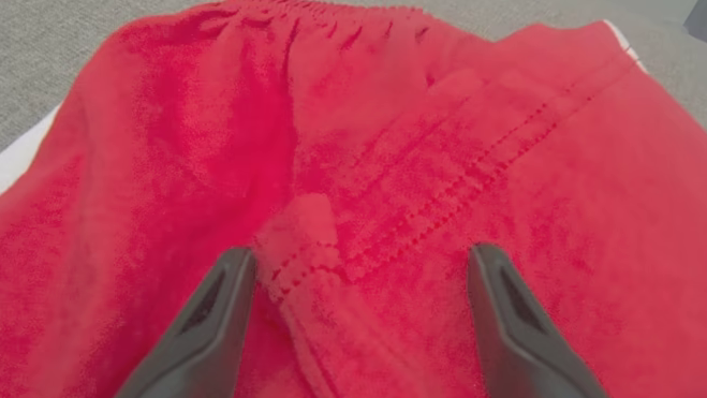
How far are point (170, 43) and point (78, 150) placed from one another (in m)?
0.04

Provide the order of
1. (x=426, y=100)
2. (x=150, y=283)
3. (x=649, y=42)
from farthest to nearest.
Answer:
(x=649, y=42)
(x=426, y=100)
(x=150, y=283)

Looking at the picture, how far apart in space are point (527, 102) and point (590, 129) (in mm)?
15

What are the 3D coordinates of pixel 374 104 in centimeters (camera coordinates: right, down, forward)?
(0.5, -2.4, 13.2)

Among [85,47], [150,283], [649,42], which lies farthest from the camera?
[649,42]

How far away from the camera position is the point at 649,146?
0.389 ft

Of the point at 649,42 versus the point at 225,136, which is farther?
the point at 649,42

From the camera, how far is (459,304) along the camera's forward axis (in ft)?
0.33

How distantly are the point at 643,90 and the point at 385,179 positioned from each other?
71 mm

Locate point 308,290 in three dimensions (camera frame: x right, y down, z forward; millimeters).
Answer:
(-8, 17, 100)

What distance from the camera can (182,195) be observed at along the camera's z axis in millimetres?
116

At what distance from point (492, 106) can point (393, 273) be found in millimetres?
46

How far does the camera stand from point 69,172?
0.384 feet

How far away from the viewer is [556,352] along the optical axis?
79 millimetres

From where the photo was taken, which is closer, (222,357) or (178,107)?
(222,357)

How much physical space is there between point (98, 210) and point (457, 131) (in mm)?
78

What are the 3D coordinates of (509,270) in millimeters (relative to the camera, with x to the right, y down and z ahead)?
(28, 13, 95)

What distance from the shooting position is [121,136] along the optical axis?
0.12 metres

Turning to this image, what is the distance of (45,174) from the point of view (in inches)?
4.64

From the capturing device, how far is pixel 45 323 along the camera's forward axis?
0.10 m

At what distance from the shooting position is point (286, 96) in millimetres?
140

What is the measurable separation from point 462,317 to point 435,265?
0.01 meters
